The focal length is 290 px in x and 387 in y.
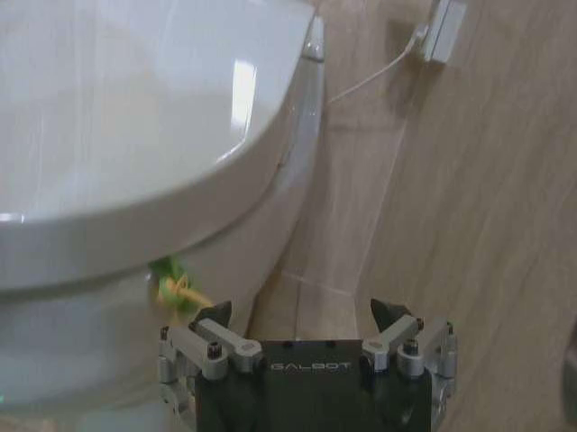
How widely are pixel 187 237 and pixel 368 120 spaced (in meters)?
0.622

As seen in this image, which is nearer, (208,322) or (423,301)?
(208,322)

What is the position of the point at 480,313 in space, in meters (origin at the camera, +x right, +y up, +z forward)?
(0.246, -0.086, 0.373)

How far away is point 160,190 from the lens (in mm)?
207

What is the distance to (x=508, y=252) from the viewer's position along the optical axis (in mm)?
348

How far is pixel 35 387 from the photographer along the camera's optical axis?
0.709 ft

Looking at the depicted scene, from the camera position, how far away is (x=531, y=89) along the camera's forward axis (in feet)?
1.208

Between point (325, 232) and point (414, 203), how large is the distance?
0.268 m

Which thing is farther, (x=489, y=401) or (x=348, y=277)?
(x=348, y=277)

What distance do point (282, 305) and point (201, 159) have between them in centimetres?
65.2

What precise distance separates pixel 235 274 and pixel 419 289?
0.375 meters

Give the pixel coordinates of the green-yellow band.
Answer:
(175,290)

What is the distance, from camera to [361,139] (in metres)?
0.765

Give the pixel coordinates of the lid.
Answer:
[136, 117]

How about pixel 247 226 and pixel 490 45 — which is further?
pixel 490 45

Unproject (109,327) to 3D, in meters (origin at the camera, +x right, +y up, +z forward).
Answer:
(-0.140, -0.060, 0.225)

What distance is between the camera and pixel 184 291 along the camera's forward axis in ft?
0.761

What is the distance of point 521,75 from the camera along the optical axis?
1.281ft

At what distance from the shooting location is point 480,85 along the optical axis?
483 millimetres
